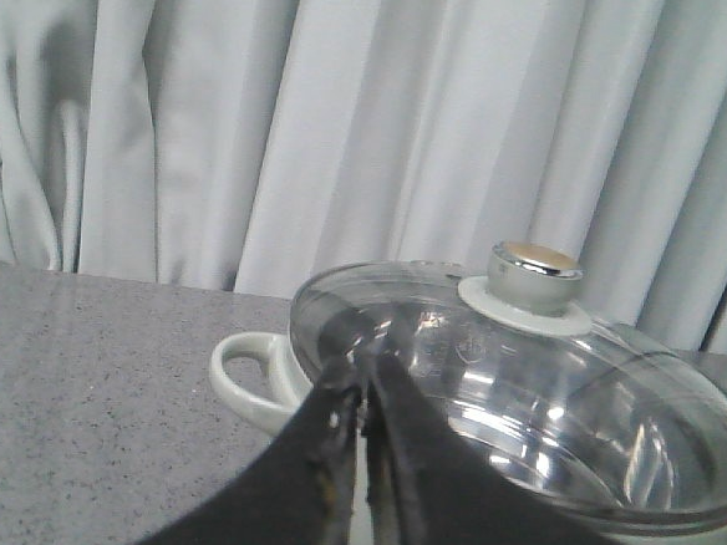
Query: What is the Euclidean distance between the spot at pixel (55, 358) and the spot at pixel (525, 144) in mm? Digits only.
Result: 497
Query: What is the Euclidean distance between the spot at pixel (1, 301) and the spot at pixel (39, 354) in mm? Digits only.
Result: 101
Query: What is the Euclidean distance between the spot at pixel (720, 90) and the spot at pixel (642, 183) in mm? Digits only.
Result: 127
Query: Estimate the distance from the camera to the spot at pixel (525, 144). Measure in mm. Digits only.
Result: 661
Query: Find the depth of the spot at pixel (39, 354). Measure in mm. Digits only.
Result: 497
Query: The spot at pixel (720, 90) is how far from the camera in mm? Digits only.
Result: 689
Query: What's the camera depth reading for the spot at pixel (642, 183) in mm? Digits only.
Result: 745
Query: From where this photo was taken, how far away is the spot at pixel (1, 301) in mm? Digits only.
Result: 561
